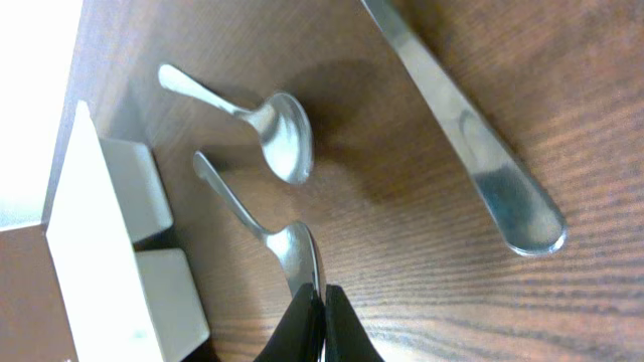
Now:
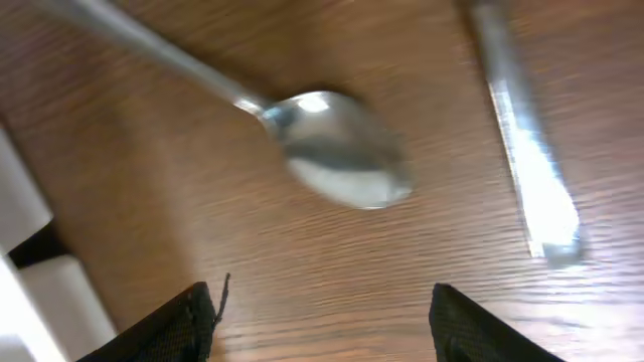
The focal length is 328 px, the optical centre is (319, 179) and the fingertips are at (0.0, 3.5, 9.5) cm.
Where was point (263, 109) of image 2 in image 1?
[249, 117]
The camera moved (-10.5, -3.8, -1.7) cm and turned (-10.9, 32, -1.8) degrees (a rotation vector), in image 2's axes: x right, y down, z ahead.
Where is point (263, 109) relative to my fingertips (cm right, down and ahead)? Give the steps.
In image 1: (249, 117)
Lens distortion: small
Corrected for the turn = (249, 117) rotated by (10.9, -32, 1.8) degrees = (-11, 3)
Parallax in x = -11 − 263 = -274 px
Pixels from centre = -11 − 319 = -330 px
Depth = (focal length × move right − pixels from centre × move ahead) / parallax = (328 × (-10.5) − (-330) × (-1.7)) / (-274) = (-3444 − 561) / (-274) = -4005 / (-274) = 14.6 cm
Right of the camera = (x − centre x) × depth / focal length = (263 − 319) × 14.6 / 328 = -2.5 cm
Down from the camera = (y − centre y) × depth / focal length = (109 − 179) × 14.6 / 328 = -3.1 cm
From the fingertips = (right, down, depth) − fingertips = (-2.5, -3.1, 14.6) − (0.0, 3.5, 9.5) = (-2.5, -6.6, 5.1) cm
Is that point where the fingertips would close? no
